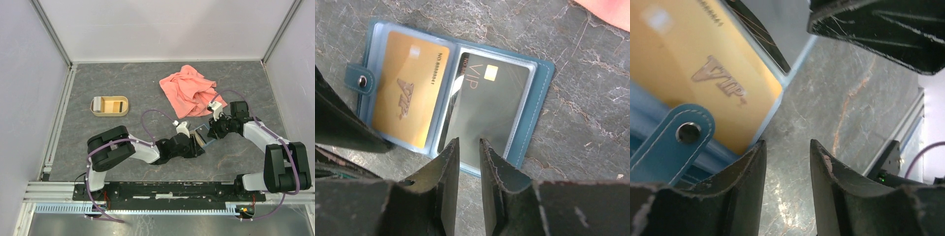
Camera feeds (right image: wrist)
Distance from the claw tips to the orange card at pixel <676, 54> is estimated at 8.7 cm.
